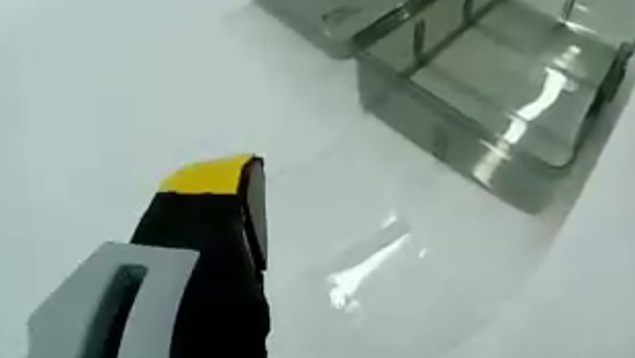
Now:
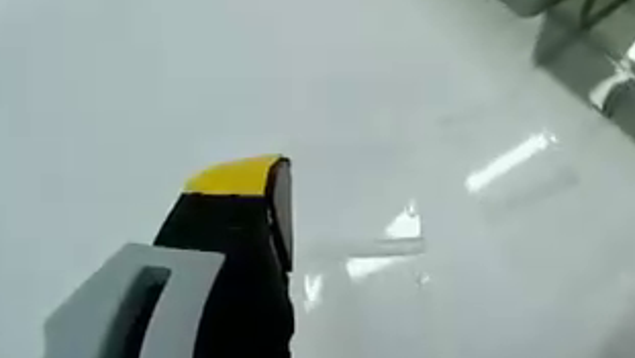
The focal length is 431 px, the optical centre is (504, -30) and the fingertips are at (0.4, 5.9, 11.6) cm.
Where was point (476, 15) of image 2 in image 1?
[303, 62]
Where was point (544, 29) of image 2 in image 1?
[361, 72]
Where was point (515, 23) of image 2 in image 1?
[337, 67]
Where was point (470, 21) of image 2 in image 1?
[297, 69]
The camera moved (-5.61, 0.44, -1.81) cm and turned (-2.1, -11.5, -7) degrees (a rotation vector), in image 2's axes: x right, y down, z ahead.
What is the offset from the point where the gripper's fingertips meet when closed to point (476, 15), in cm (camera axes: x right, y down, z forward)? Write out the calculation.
Match in image 1: (303, 62)
Lens distortion: too large to triangulate
Depth by eye ~ 27.1 cm
Right of the camera = (x - centre x) * depth / focal length = (476 - 504) * 27.1 / 431 = -1.8 cm
Down from the camera = (y - centre y) * depth / focal length = (15 - (-30)) * 27.1 / 431 = 2.8 cm
From the fingertips = (right, down, depth) - fingertips = (-1.8, 2.8, 27.1) - (0.4, 5.9, 11.6) = (-2.2, -3.1, 15.5) cm
Between the fingers? no
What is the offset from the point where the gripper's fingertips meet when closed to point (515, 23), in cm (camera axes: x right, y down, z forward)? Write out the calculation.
Match in image 1: (337, 67)
Lens distortion: too large to triangulate
Depth by eye ~ 27.2 cm
Right of the camera = (x - centre x) * depth / focal length = (515 - 504) * 27.2 / 431 = 0.7 cm
Down from the camera = (y - centre y) * depth / focal length = (23 - (-30)) * 27.2 / 431 = 3.3 cm
From the fingertips = (right, down, depth) - fingertips = (0.7, 3.3, 27.2) - (0.4, 5.9, 11.6) = (0.3, -2.6, 15.6) cm
Between the fingers? no
